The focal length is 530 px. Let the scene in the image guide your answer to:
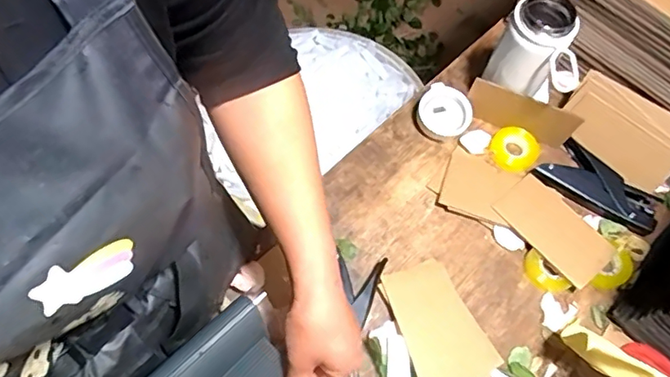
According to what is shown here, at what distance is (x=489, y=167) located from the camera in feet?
2.274

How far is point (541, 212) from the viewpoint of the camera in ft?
2.164

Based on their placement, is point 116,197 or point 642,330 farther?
point 642,330

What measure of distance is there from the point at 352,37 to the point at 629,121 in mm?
788

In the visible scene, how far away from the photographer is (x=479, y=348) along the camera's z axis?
1.924 feet

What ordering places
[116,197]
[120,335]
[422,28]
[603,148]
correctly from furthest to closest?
[422,28], [603,148], [120,335], [116,197]

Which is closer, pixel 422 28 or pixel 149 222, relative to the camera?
pixel 149 222

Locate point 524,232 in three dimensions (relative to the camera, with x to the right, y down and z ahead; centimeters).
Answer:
(22.7, 5.2, 63.8)

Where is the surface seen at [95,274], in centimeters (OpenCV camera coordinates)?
(-11.7, 4.2, 26.2)

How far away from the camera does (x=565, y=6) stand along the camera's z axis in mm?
597

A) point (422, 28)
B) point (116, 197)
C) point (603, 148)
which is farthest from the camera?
point (422, 28)

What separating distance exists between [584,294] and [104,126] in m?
0.568

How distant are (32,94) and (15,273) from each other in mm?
81

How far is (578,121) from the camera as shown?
651mm

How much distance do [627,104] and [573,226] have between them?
0.170 meters

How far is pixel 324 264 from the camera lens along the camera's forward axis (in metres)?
0.452

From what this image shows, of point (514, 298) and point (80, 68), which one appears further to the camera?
point (514, 298)

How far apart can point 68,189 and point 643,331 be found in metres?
0.590

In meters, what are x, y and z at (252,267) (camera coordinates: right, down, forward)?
(-0.095, 0.090, 0.611)

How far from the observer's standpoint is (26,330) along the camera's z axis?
0.801 ft

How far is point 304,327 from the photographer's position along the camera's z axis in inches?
18.16

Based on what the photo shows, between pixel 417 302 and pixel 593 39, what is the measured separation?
413 mm

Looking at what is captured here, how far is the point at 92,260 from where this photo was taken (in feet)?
0.848
